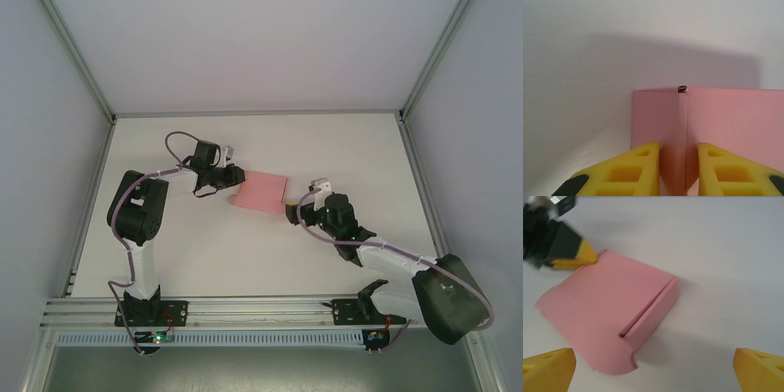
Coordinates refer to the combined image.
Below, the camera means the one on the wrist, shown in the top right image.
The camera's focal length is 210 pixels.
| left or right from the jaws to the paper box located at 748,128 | right |
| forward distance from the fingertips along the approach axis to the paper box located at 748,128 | 2 centimetres |
